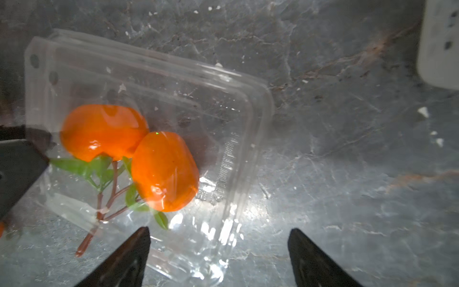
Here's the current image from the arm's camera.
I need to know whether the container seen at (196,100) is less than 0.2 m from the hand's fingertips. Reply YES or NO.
YES

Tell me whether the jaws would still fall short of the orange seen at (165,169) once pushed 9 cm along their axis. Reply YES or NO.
NO

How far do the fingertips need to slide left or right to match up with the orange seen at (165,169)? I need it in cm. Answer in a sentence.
The arm's lateral step to align the jaws with the orange seen at (165,169) is 4.6 cm to the left.

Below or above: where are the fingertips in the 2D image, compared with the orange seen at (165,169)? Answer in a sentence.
In the 2D image, the fingertips are below the orange seen at (165,169).

